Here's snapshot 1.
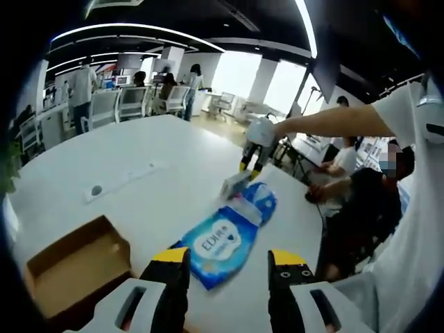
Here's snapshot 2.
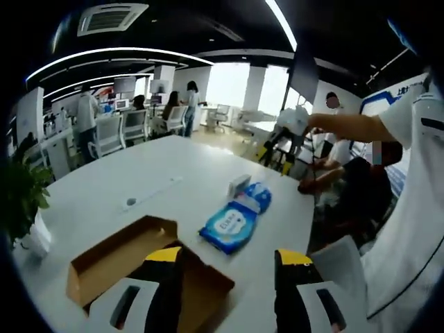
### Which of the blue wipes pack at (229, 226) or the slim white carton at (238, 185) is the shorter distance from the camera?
the blue wipes pack

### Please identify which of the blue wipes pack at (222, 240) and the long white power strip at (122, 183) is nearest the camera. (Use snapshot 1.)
the blue wipes pack

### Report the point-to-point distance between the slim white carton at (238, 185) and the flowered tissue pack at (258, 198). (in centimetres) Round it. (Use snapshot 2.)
roughly 9 cm

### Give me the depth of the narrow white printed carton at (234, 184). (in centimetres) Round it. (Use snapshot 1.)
roughly 41 cm

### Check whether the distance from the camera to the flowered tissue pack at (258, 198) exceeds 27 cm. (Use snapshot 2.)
yes

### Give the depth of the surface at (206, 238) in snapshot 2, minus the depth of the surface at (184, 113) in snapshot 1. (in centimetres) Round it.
-267 cm

